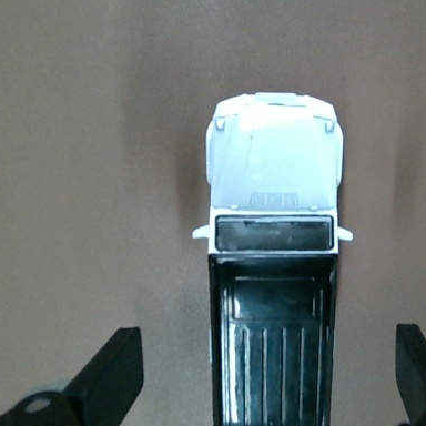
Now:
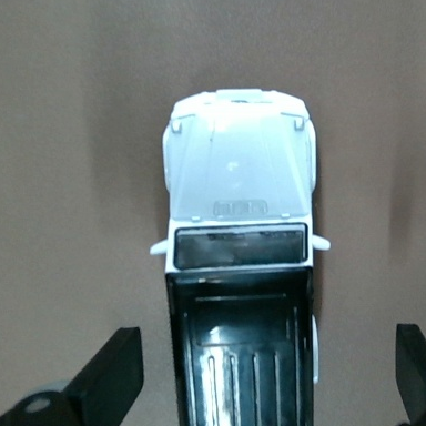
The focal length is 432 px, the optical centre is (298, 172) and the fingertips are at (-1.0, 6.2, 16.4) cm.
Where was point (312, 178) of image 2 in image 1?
[338, 175]
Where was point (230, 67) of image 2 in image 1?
[265, 71]
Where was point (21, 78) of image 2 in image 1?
[77, 74]
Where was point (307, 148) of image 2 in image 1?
[336, 148]
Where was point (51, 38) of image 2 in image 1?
[107, 39]
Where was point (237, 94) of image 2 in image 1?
[274, 97]
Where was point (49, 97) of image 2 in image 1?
[101, 92]
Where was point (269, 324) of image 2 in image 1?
[298, 303]
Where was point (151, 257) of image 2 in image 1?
[187, 242]
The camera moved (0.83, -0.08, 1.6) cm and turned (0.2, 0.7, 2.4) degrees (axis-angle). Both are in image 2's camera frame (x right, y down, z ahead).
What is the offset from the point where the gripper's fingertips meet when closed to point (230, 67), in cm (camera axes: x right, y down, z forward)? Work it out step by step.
In image 1: (265, 71)
Lens distortion: small
Without the rotation = (265, 71) rotated by (-0.2, -0.7, -2.4) degrees = (256, 74)
Disparity in x = 256 − 230 = 26 px
Pixels from centre = 256 − 298 = -42 px
Depth = (focal length × move right − pixels from centre × move ahead) ÷ disparity = (432 × 0.83 − (-42) × 1.6) ÷ 26 = (358.56 − (-67.2)) ÷ 26 = 425.76 ÷ 26 = 16.4 cm
Right of the camera = (x − centre x) × depth ÷ focal length = (230 − 298) × 16.4 ÷ 432 = -2.6 cm
Down from the camera = (y − centre y) × depth ÷ focal length = (67 − 172) × 16.4 ÷ 432 = -4.0 cm
Offset = (right, down, depth) − fingertips = (-2.6, -4.0, 16.4) − (-1.0, 6.2, 16.4) = (-1.6, -10.2, 0.0) cm
Would the fingertips close on that exact spot? no
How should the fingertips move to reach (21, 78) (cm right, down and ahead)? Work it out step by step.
In image 1: (77, 74)
Lens distortion: small
Without the rotation = (77, 74) rotated by (-0.2, -0.7, -2.4) degrees = (67, 84)
Disparity in x = 67 − 21 = 46 px
Pixels from centre = 67 − 298 = -231 px
Depth = (focal length × move right − pixels from centre × move ahead) ÷ disparity = (432 × 0.83 − (-231) × 1.6) ÷ 46 = (358.56 − (-369.6)) ÷ 46 = 728.16 ÷ 46 = 15.8 cm
Right of the camera ≈ -10.3 cm
Down from the camera ≈ -3.5 cm
Offset = (right, down, depth) − fingertips = (-10.3, -3.5, 15.8) − (-1.0, 6.2, 16.4) = (-9.3, -9.7, -0.6) cm
Would the fingertips close on that exact spot? no
